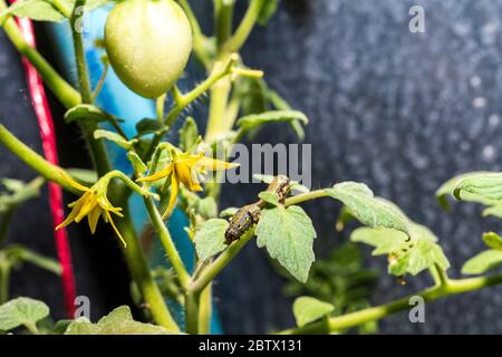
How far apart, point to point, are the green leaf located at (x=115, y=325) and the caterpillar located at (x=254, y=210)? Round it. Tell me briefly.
About 7 cm.
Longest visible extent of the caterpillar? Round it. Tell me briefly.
Maybe 3 cm.
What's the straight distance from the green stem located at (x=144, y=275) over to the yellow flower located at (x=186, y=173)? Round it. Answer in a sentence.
It comes to 9 cm.
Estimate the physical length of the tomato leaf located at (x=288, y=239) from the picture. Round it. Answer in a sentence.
It comes to about 3 cm.
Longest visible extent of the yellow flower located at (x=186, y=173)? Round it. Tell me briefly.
Around 4 cm long.
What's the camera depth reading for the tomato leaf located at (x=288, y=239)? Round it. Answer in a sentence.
Its depth is about 37 cm.
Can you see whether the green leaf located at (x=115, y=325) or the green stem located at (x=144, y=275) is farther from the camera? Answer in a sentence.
I'd go with the green stem.
